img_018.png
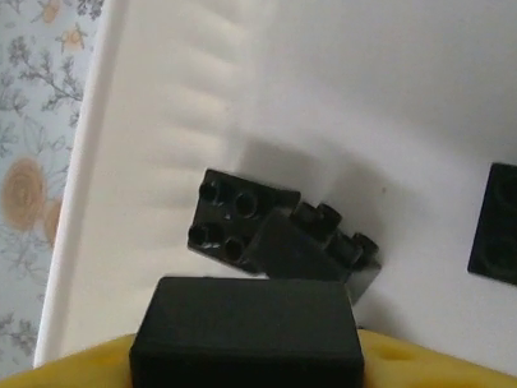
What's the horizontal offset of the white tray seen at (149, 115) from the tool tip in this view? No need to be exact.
3 centimetres left.
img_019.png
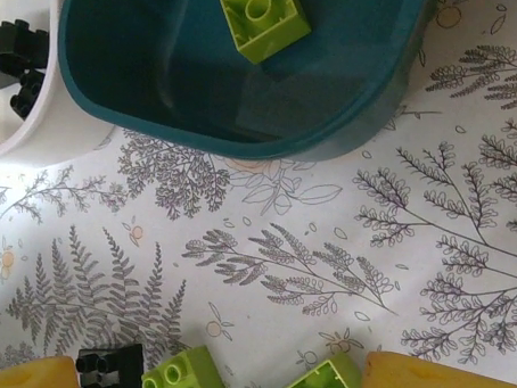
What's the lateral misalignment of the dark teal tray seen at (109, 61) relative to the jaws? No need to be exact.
5 centimetres left.
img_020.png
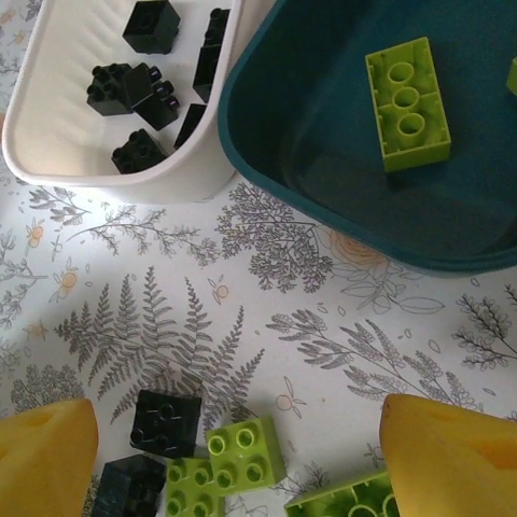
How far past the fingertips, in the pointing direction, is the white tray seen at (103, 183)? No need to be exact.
About 16 centimetres.
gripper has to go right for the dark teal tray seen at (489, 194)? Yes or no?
Yes.
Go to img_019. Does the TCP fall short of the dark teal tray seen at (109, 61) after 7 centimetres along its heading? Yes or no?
Yes.
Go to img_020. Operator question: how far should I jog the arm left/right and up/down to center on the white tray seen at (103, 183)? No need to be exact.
7 centimetres left and 1 centimetre up.
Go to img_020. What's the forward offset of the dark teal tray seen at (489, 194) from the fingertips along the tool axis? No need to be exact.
About 13 centimetres.
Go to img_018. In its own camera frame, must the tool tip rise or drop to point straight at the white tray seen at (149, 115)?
Up.
